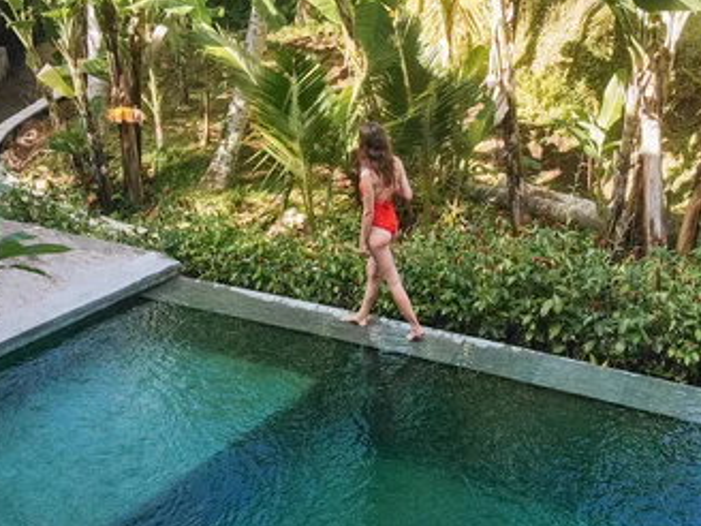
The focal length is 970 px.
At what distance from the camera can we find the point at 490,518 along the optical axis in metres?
4.90

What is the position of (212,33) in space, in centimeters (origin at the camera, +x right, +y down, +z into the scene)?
(-116, -195, 833)

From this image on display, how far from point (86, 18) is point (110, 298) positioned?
149 inches

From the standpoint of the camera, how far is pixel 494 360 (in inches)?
253

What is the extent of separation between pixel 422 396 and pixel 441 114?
2799 mm

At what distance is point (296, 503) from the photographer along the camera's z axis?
5.07 metres

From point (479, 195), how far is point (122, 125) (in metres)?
3.43

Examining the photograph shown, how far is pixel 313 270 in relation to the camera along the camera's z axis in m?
7.65

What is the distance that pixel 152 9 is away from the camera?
879 centimetres

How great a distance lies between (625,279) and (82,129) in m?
6.15

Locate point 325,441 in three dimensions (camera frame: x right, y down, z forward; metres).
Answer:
(-0.14, 1.04, 5.65)

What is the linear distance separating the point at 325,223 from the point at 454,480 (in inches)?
150

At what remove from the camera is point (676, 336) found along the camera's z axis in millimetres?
6214

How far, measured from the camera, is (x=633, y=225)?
7512 millimetres

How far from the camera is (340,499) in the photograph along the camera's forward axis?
5.09 metres

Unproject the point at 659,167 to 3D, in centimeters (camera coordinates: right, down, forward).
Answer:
(236, -73, 725)

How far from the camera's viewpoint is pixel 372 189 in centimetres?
655

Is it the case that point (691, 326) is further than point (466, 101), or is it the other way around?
point (466, 101)

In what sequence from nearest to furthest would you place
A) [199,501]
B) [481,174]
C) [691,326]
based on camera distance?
[199,501] → [691,326] → [481,174]

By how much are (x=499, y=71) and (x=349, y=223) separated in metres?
1.86

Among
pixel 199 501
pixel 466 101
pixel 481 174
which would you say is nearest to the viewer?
pixel 199 501

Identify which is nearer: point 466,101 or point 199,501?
point 199,501

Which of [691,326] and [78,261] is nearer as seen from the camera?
[691,326]
